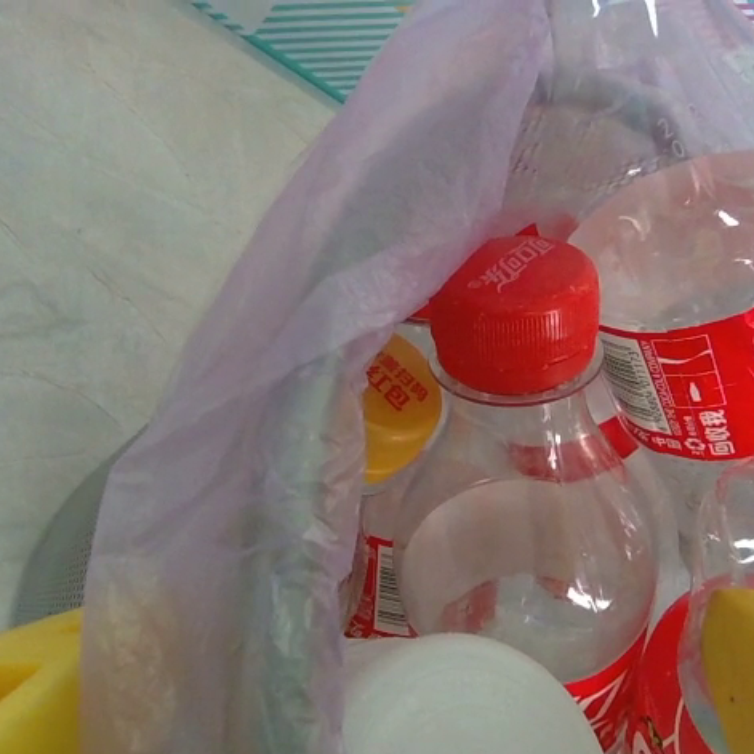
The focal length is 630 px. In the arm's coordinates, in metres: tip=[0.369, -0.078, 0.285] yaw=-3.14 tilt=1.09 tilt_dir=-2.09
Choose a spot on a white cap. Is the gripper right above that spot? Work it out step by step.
White cap: pixel (442, 700)
Spot straight below the gripper: (441, 624)
Error right in the picture ≈ -0.005 m
Error up in the picture ≈ -0.010 m
Picture right, in the arm's axes = (cos(yaw), sin(yaw)) = (cos(-3.14), sin(-3.14)) = (-1.000, -0.002)
Picture up, in the arm's axes = (-sin(yaw), cos(yaw)) = (0.002, -1.000)
Move = error right * picture right + error up * picture up = -0.005 * (-1.000, -0.002) + (-0.010) * (0.002, -1.000) = (0.005, 0.010) m
New position = tip + move = (0.369, -0.078) + (0.005, 0.010) = (0.374, -0.068) m
Distance to move = sqrt(0.005^2 + 0.010^2) = 0.011 m
Lined up (within 0.02 m)? 0.011 < 0.02, so yes
